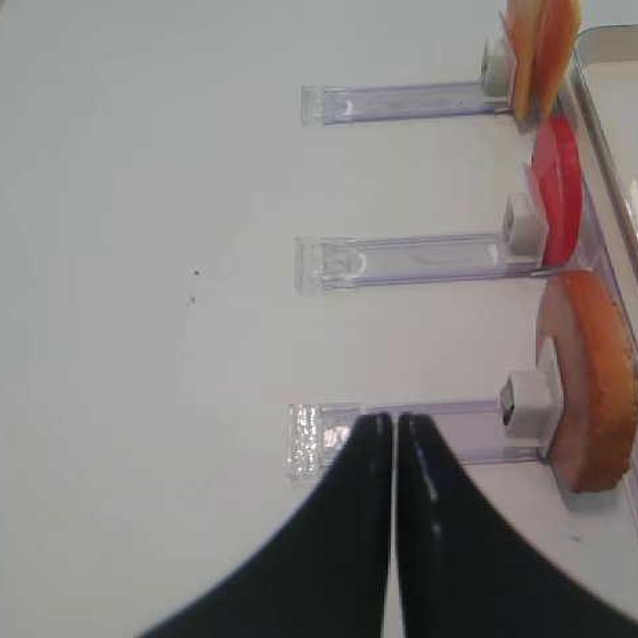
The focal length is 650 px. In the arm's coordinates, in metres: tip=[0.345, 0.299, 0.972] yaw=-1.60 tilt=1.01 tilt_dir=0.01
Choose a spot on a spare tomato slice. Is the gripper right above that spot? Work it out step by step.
Spare tomato slice: pixel (557, 200)
Going straight down, the gripper lands at: (423, 632)
Offset right in the picture ≈ 0.083 m
Offset up in the picture ≈ 0.198 m
Picture right, in the arm's axes = (cos(yaw), sin(yaw)) = (cos(-1.60), sin(-1.60)) = (-0.029, -1.000)
Picture up, in the arm's axes = (-sin(yaw), cos(yaw)) = (1.000, -0.029)
Move = offset right · picture right + offset up · picture up = 0.083 · (-0.029, -1.000) + 0.198 · (1.000, -0.029) = (0.196, -0.089) m
Target = tip + move = (0.345, 0.299) + (0.196, -0.089) = (0.541, 0.210) m
Length of the move = √(0.196² + (-0.089)²) = 0.215 m
Lined up (within 0.02 m)? 0.215 ≥ 0.02, so no
